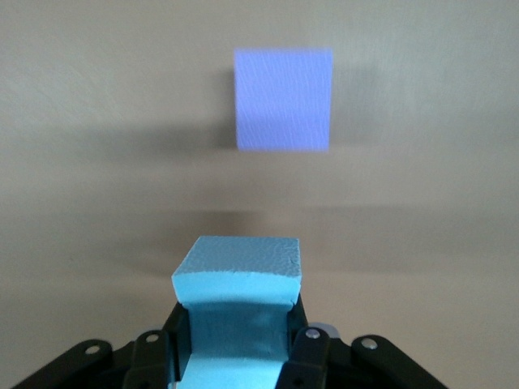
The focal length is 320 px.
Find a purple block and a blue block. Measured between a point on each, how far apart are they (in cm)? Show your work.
Purple block: pixel (283, 99), depth ≈ 19.0 cm
Blue block: pixel (238, 264), depth ≈ 14.0 cm
Gap across the image ≈ 9.2 cm
Depth gap = 19.0 − 14.0 = 5.0 cm
Distance = √(gap across the image² + depth gap²) = √(9.2² + 5.0²) = 10.5 cm
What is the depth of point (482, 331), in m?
0.29
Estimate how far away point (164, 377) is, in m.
0.09
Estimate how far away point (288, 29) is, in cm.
23.3
